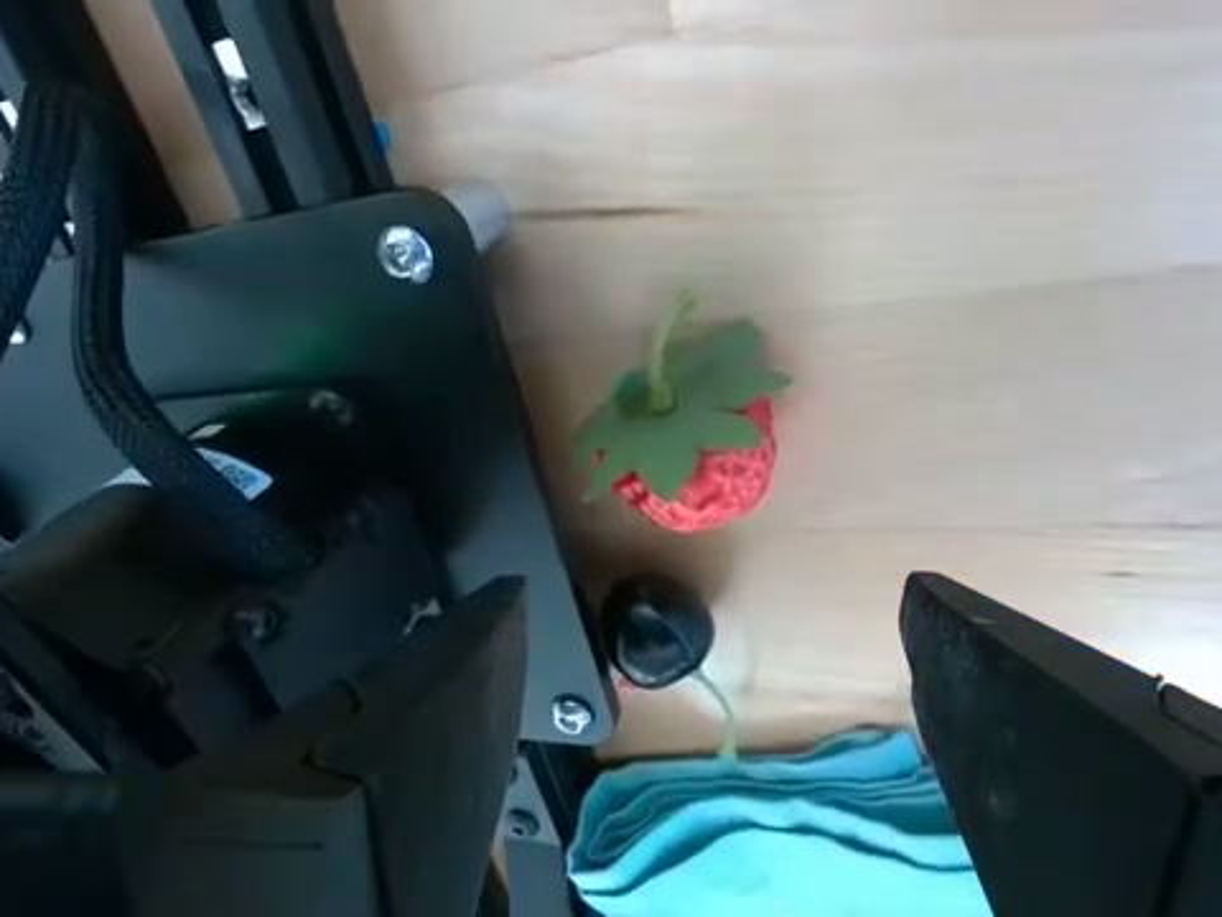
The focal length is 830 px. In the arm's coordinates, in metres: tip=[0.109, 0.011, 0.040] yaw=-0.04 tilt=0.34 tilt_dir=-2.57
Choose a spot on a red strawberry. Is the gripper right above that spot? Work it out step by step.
Red strawberry: at (693, 452)
Going straight down, the gripper lands at: (749, 436)
Error right in the image ~ -0.009 m
Error up in the image ~ -0.002 m
Image right, in the arm's axes = (cos(yaw), sin(yaw)) = (cos(-0.04), sin(-0.04)) = (0.999, -0.040)
Image up, in the arm's axes = (-sin(yaw), cos(yaw)) = (0.040, 0.999)
Move = error right * image right + error up * image up = -0.009 * (0.999, -0.040) + (-0.002) * (0.040, 0.999) = (-0.009, -0.002) m
Goal = tip + move = (0.109, 0.011) + (-0.009, -0.002) = (0.100, 0.009) m
Length of the move = sqrt((-0.009)**2 + (-0.002)**2) = 0.009 m
Lined up (within 0.02 m)? 0.009 < 0.02, so yes
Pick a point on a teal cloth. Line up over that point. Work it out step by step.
Teal cloth: at (787, 821)
Going straight down, the gripper lands at: (749, 436)
Error right in the image ~ 0.018 m
Error up in the image ~ -0.105 m
Image right, in the arm's axes = (cos(yaw), sin(yaw)) = (cos(-0.04), sin(-0.04)) = (0.999, -0.040)
Image up, in the arm's axes = (-sin(yaw), cos(yaw)) = (0.040, 0.999)
Move = error right * image right + error up * image up = 0.018 * (0.999, -0.040) + (-0.105) * (0.040, 0.999) = (0.014, -0.106) m
Goal = tip + move = (0.109, 0.011) + (0.014, -0.106) = (0.123, -0.095) m
Length of the move = sqrt(0.014**2 + (-0.106)**2) = 0.107 m
Lined up before moving (within 0.02 m)? 0.107 >= 0.02, so no
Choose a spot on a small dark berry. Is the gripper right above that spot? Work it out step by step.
Small dark berry: at (653, 635)
Going straight down, the gripper lands at: (749, 436)
Error right in the image ~ -0.017 m
Error up in the image ~ -0.053 m
Image right, in the arm's axes = (cos(yaw), sin(yaw)) = (cos(-0.04), sin(-0.04)) = (0.999, -0.040)
Image up, in the arm's axes = (-sin(yaw), cos(yaw)) = (0.040, 0.999)
Move = error right * image right + error up * image up = -0.017 * (0.999, -0.040) + (-0.053) * (0.040, 0.999) = (-0.019, -0.052) m
Goal = tip + move = (0.109, 0.011) + (-0.019, -0.052) = (0.090, -0.041) m
Length of the move = sqrt((-0.019)**2 + (-0.052)**2) = 0.055 m
Lined up (within 0.02 m)? 0.055 >= 0.02, so no
